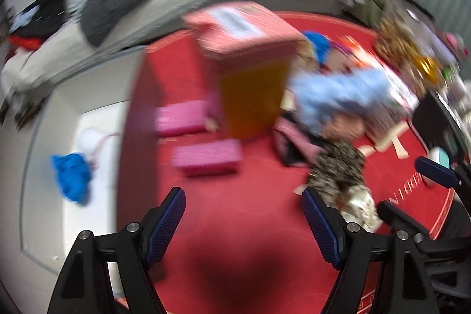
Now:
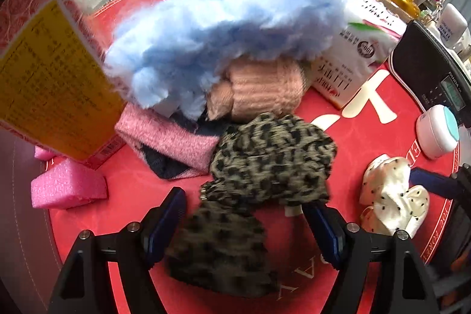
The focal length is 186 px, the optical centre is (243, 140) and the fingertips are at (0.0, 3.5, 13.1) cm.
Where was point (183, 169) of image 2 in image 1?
[300, 161]
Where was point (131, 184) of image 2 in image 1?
[259, 166]
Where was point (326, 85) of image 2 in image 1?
[370, 130]
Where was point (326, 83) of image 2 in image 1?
[370, 129]
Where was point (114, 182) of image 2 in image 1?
[245, 163]
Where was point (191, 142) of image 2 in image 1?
[310, 147]
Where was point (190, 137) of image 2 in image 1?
[313, 143]
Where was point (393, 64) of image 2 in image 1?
[411, 119]
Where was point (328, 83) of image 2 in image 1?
[371, 129]
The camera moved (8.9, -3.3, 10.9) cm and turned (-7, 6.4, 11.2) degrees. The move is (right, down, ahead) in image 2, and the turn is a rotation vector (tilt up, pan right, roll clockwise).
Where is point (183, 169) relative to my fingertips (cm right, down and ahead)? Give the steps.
In image 1: (300, 161)
Lens distortion: small
Corrected for the turn = (300, 161) rotated by (7, -6.4, -11.2) degrees = (279, 129)
Disparity in x = 279 − 183 = 96 px
Pixels from centre = 279 − 243 = 36 px
Depth = (focal length × move right − pixels from centre × move ahead) / disparity = (186 × 8.9 − 36 × 10.9) / 96 = (1655.4 − 392.4) / 96 = 1263 / 96 = 13.2 cm
Right of the camera ≈ -4.4 cm
Down from the camera ≈ 2.2 cm
Offset = (right, down, depth) − fingertips = (-4.4, 2.2, 13.2) − (0.0, 3.5, 13.1) = (-4.4, -1.3, 0.1) cm
Between the fingers? maybe
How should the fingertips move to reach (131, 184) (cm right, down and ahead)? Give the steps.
In image 1: (259, 166)
Lens distortion: too large to triangulate
Estimated depth ≈ 12.9 cm
Right of the camera ≈ -9.2 cm
Down from the camera ≈ 3.6 cm
Offset = (right, down, depth) − fingertips = (-9.2, 3.6, 12.9) − (0.0, 3.5, 13.1) = (-9.2, 0.1, -0.2) cm
Between the fingers? no
